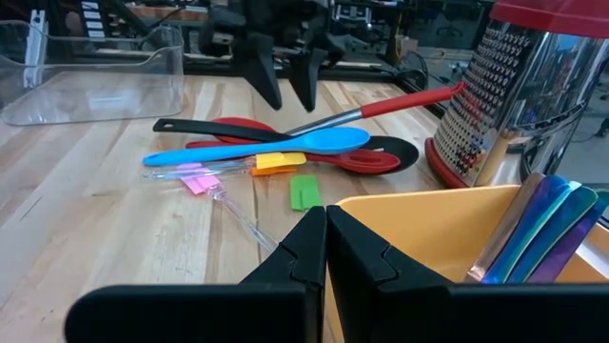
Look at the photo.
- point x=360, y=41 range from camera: 5.157m.
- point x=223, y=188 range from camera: 0.345m.
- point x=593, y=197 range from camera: 0.230m.
